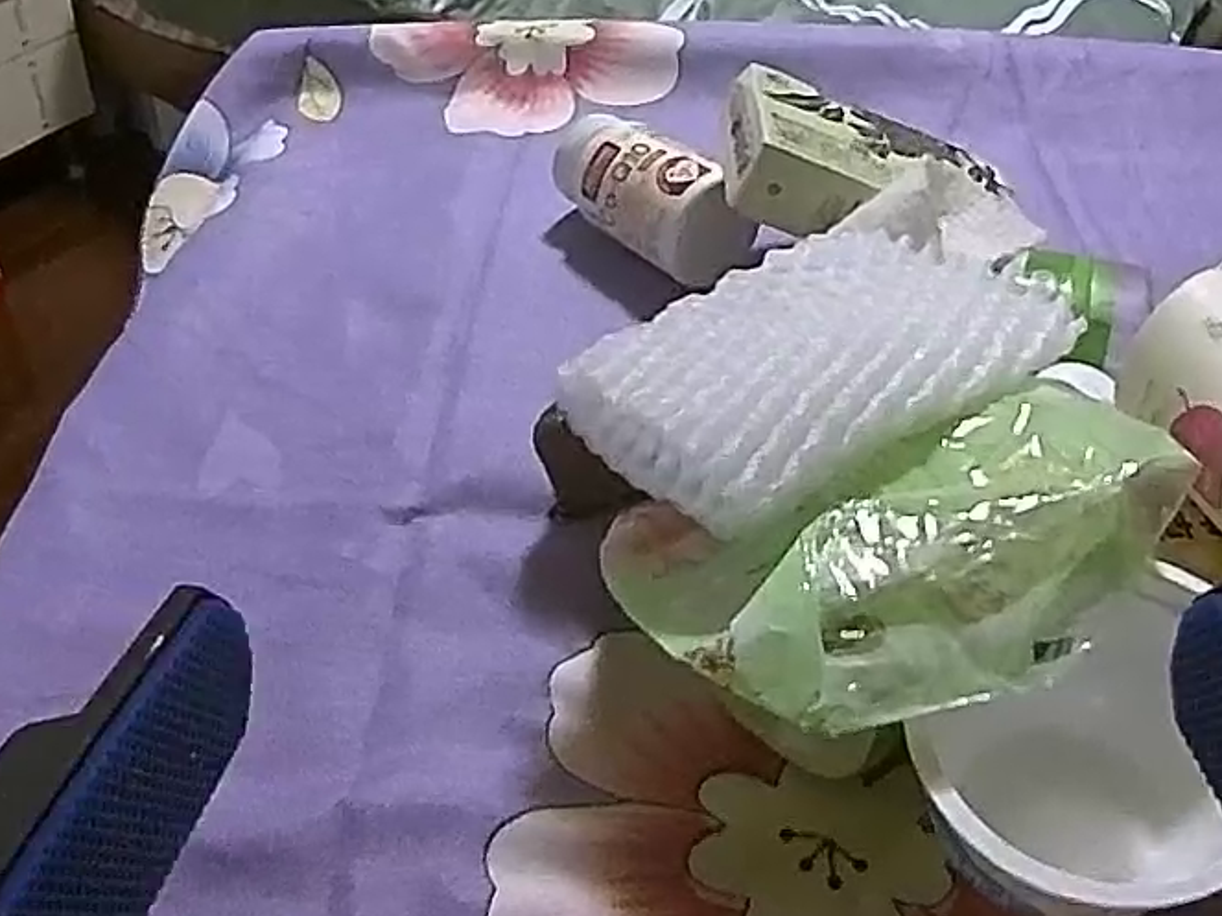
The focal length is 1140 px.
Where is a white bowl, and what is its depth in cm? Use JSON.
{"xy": [1077, 811], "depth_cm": 25.5}
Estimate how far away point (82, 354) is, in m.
1.58
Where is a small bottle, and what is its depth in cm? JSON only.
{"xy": [644, 203], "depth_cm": 42.9}
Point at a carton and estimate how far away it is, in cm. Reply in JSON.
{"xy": [800, 166], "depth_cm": 39.2}
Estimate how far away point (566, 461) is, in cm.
32.1
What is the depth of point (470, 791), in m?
0.26
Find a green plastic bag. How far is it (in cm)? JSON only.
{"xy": [948, 572], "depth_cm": 23.4}
